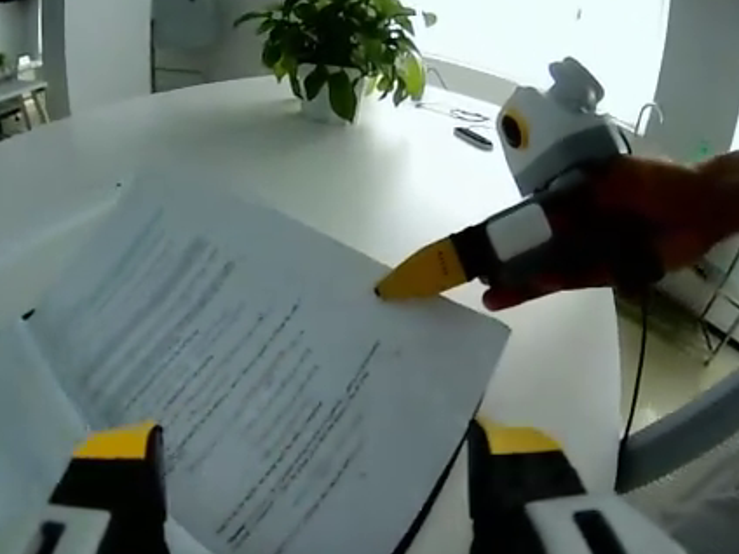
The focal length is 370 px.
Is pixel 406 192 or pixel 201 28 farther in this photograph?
pixel 201 28

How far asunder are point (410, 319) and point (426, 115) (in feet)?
3.01

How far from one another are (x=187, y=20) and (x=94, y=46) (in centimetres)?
95.3

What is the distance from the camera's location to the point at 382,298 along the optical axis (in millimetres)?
202

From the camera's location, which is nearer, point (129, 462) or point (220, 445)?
point (129, 462)

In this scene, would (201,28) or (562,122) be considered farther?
(201,28)

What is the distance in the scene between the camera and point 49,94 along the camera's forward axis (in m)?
1.69

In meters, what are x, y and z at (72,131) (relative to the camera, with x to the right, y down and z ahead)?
(-0.630, -0.314, 0.554)

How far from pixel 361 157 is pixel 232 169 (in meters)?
0.22

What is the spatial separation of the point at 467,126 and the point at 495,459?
3.372 feet

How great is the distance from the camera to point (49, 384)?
162 mm

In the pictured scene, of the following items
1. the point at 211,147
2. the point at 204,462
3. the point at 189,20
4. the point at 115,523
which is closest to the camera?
the point at 115,523

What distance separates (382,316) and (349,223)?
0.22 meters

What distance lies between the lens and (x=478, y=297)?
339 millimetres

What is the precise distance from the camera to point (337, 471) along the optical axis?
0.16 metres

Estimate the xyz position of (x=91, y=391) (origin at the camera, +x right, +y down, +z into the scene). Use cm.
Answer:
(-16.6, 7.4, 17.0)

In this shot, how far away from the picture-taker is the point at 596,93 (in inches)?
6.73

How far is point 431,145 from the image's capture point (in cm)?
72.0

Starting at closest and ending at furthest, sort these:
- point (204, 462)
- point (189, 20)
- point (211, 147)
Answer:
point (204, 462)
point (211, 147)
point (189, 20)

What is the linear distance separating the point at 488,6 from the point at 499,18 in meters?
0.10

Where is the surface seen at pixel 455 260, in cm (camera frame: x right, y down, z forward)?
(4.4, -0.8, 18.3)

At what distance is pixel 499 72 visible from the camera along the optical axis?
74.66 inches

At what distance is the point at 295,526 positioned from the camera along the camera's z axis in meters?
0.14
